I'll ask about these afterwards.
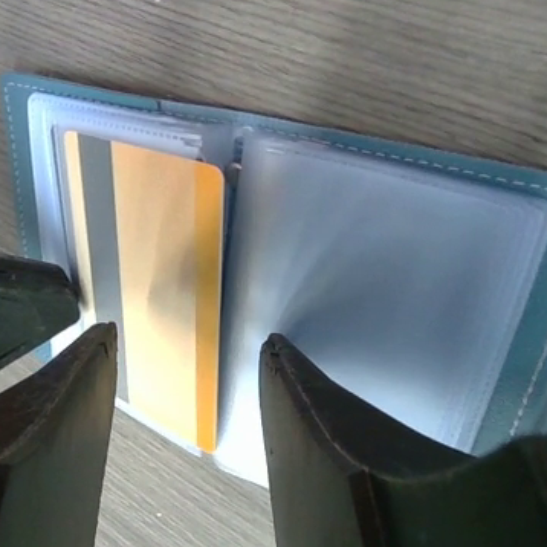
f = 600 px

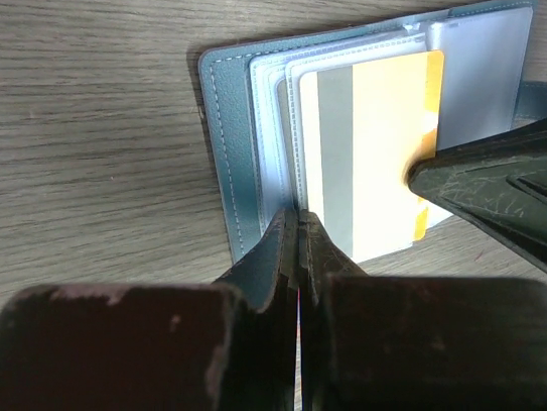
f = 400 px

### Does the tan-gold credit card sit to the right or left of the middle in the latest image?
Right

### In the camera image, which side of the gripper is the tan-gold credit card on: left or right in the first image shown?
Left

